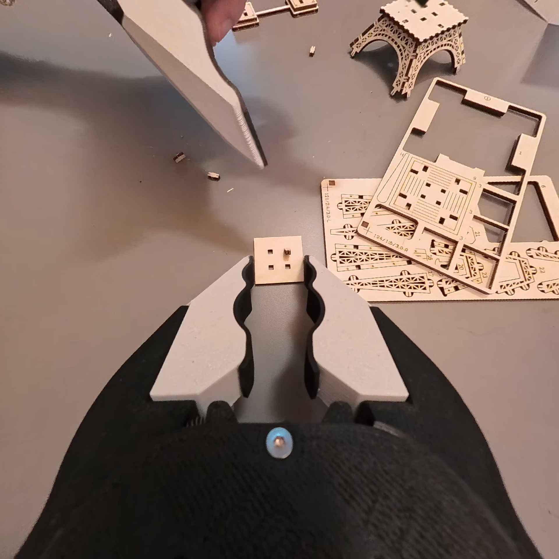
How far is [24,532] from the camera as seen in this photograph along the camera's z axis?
0.116 meters

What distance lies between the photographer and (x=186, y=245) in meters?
0.159

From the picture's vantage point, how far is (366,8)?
0.736ft

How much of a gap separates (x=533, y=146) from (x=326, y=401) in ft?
0.791

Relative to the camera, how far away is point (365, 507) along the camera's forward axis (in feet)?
0.135

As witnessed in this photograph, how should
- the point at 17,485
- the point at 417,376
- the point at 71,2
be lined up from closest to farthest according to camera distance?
1. the point at 417,376
2. the point at 17,485
3. the point at 71,2

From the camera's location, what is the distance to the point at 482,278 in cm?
14.9

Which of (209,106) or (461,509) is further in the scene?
(209,106)

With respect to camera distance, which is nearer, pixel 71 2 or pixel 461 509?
pixel 461 509

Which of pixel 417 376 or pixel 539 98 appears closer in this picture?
pixel 417 376

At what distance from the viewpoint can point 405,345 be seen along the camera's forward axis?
0.251ft

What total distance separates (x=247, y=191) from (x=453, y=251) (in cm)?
14.4

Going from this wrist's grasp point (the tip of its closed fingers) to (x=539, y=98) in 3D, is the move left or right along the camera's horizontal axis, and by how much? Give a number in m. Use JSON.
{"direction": "right", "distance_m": 0.214}

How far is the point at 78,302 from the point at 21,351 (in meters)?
0.040

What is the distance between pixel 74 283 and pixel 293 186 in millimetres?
160

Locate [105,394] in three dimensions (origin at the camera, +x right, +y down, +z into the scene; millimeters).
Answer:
(-46, 30, 62)

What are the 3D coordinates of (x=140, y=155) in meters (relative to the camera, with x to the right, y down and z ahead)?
(-0.106, -0.095, 0.179)

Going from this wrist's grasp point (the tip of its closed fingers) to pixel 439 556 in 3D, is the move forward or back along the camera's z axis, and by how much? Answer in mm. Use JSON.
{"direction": "back", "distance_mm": 116}

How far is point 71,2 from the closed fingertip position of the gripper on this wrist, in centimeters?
33.2

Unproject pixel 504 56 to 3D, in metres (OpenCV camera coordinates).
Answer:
(0.198, -0.196, 0.206)

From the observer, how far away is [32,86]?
0.649 ft

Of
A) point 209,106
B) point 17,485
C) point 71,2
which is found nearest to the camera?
point 209,106

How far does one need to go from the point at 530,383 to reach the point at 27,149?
14.80 inches

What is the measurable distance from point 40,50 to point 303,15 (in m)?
0.240

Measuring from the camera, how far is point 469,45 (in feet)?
0.689

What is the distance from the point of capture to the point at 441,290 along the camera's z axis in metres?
0.147

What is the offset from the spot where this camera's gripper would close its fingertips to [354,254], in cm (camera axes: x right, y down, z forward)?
(5.0, -0.2, 0.2)
